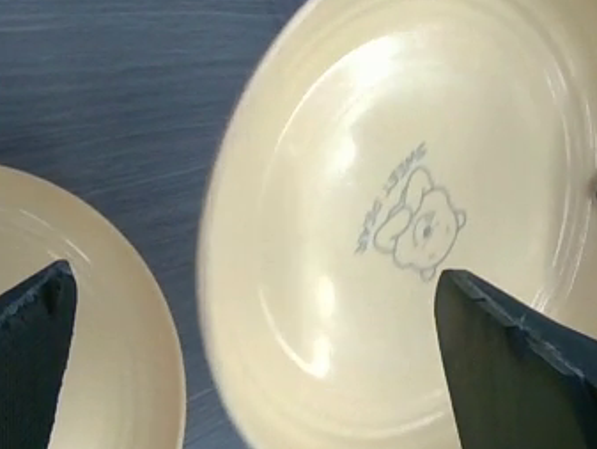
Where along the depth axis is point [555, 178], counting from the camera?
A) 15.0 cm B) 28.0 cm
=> B)
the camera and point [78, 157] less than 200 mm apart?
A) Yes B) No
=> B)
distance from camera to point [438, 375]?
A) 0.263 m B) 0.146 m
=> A)
